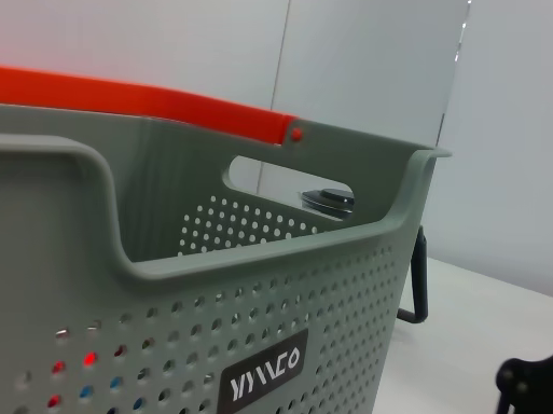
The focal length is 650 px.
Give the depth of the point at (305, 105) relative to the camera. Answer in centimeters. 69.5 cm
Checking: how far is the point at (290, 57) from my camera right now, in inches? 25.8 in
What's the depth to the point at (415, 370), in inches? 21.6 in
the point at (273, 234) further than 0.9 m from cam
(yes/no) No
